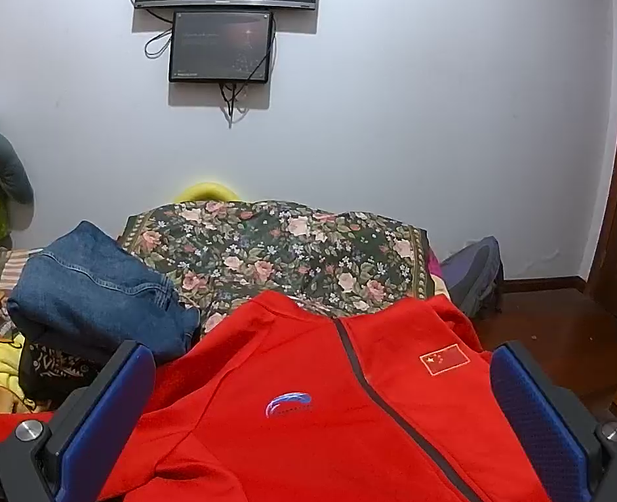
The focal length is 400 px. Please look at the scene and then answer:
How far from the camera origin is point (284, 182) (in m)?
1.66

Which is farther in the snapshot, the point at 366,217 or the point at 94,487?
the point at 366,217

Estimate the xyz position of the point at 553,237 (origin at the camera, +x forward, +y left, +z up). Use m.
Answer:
(1.942, -1.361, 0.059)

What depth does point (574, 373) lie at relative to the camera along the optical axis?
4.371ft

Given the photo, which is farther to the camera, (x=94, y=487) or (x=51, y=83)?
(x=51, y=83)

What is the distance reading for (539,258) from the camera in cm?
197.7

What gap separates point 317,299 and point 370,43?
1.17 meters

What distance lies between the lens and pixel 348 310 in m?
0.82

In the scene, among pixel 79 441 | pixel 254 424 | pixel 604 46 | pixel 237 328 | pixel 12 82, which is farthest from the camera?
pixel 604 46

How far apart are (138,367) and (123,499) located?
33.0 cm

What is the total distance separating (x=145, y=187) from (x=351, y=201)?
88.5 cm

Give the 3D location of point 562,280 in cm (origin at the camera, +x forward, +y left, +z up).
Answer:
(204.7, -150.7, -19.3)

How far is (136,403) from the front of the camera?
0.10m

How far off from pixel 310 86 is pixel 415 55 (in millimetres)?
475

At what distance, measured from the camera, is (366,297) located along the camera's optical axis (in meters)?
0.87

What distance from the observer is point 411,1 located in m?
1.42

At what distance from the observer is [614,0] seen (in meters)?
1.45

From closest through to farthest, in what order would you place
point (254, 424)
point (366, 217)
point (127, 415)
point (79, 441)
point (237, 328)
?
point (79, 441)
point (127, 415)
point (254, 424)
point (237, 328)
point (366, 217)

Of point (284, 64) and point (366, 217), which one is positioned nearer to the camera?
point (366, 217)

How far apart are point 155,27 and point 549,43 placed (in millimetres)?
1836

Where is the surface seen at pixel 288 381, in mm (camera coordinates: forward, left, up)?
(478, 26, -161)

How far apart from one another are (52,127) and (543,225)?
2459 mm

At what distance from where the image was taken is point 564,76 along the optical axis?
1.61 metres
